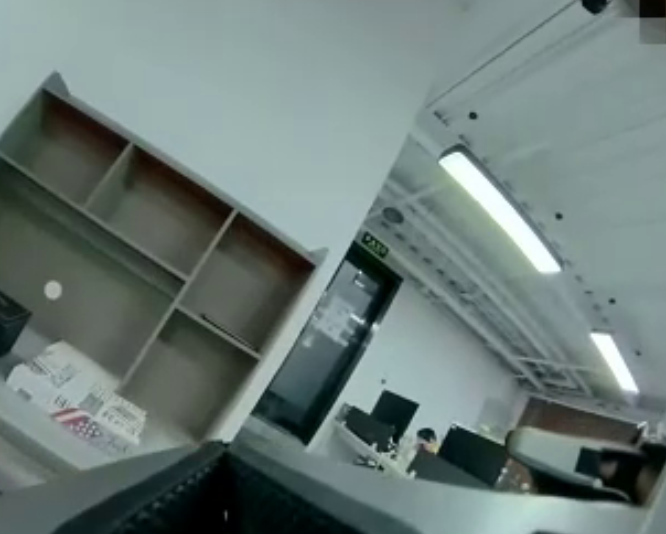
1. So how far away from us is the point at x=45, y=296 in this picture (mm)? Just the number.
656
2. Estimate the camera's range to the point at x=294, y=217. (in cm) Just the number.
98.9
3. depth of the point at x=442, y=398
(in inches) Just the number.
173.2
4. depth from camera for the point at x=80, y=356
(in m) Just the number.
0.666
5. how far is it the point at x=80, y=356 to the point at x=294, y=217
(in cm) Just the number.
72.1
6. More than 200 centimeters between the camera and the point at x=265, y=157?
no
